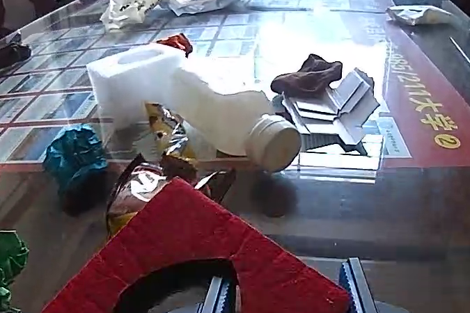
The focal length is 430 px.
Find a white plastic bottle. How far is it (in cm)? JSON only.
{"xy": [232, 116], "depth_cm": 32.3}
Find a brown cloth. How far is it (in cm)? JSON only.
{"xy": [317, 75], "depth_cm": 42.6}
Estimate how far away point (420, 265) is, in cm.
24.7
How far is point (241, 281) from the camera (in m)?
0.112
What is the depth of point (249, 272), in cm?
11.4
